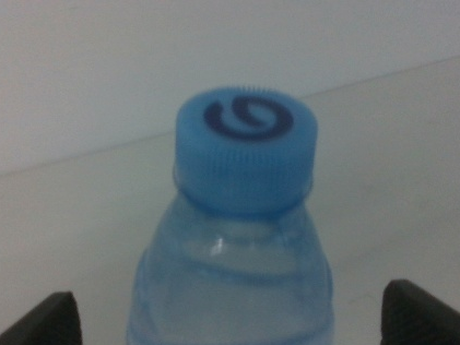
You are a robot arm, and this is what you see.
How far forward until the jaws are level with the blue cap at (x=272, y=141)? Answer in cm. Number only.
31.9
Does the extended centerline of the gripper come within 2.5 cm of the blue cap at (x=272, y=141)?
no
